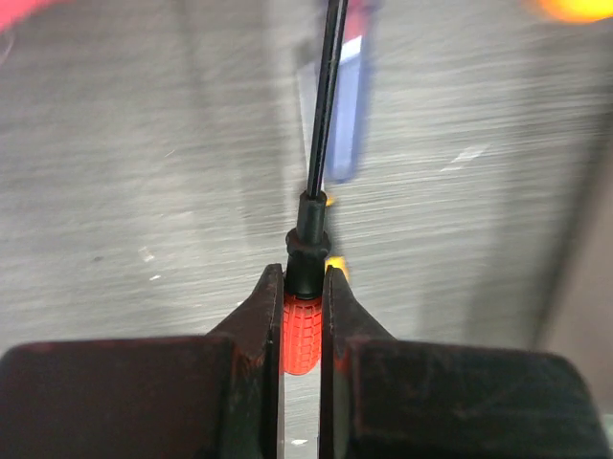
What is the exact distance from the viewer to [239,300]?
0.238 meters

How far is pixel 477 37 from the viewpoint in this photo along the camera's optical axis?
169mm

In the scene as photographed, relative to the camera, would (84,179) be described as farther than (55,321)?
No

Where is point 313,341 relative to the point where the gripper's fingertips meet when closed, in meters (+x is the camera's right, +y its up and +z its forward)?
(0.005, -0.028, 0.004)

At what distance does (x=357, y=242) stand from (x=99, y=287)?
0.503ft

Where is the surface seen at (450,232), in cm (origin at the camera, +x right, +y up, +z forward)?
(8.9, -0.1, 23.3)

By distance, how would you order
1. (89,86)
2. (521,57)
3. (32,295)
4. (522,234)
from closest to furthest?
1. (89,86)
2. (521,57)
3. (32,295)
4. (522,234)

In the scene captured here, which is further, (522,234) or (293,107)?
(522,234)

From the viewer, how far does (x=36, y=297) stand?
0.213m

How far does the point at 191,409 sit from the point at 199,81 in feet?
0.510

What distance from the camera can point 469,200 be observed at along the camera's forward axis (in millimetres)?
221

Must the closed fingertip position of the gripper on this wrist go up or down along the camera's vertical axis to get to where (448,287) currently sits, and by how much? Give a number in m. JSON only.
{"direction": "down", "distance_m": 0.022}

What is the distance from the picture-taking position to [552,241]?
250 mm

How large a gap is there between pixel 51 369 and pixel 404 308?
0.832 feet

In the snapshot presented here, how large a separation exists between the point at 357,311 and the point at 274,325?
0.023m

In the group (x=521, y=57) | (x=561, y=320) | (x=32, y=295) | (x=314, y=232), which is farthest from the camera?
(x=561, y=320)

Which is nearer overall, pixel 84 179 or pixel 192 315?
pixel 84 179

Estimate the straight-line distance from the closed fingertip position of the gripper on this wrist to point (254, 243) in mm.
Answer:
71

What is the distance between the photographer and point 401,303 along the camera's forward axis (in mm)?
263

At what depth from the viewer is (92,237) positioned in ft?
0.646

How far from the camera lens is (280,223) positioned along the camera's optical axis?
8.25 inches

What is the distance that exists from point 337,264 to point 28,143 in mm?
167

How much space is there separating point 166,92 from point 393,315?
20.2cm

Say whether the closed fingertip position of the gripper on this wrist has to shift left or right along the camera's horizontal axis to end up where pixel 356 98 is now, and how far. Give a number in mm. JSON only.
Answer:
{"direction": "right", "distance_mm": 24}

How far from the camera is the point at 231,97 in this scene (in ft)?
0.551

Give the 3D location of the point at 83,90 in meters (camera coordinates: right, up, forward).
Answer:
(-0.094, 0.060, 0.157)

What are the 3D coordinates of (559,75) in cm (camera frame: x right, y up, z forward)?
(12.6, 7.8, 18.5)
